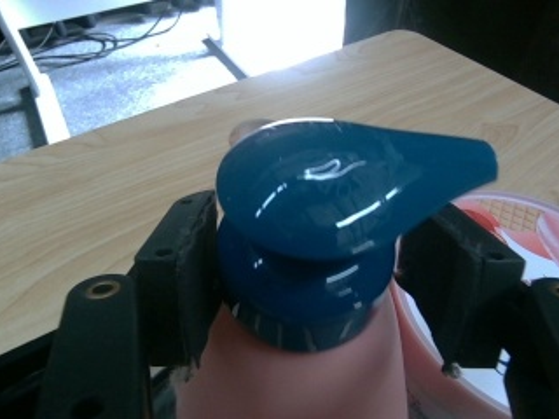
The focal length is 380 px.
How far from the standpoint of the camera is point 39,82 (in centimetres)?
134.8

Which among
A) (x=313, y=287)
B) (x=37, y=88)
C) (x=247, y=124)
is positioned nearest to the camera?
(x=313, y=287)

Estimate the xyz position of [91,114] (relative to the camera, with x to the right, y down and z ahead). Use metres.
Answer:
(-0.663, -0.336, 1.328)

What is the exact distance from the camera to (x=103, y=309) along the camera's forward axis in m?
0.061

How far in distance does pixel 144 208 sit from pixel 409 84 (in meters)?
0.267

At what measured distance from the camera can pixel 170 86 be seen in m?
1.454

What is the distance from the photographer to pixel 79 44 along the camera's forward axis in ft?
5.475

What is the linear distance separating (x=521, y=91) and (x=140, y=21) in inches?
74.55

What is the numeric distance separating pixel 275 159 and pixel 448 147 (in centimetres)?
2.8

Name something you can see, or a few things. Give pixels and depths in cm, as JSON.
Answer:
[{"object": "pink bottle", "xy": [299, 374], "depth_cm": 7.2}]

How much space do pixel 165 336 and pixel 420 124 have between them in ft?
0.988

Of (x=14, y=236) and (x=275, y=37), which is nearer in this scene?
(x=14, y=236)

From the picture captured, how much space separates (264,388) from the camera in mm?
73

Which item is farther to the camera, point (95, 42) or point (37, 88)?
point (95, 42)

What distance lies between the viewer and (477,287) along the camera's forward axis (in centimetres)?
7.2

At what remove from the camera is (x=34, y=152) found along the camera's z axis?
0.294 m

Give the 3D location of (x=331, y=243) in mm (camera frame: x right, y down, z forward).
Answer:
(8, 5, 56)

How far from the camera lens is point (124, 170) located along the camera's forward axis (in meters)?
0.281
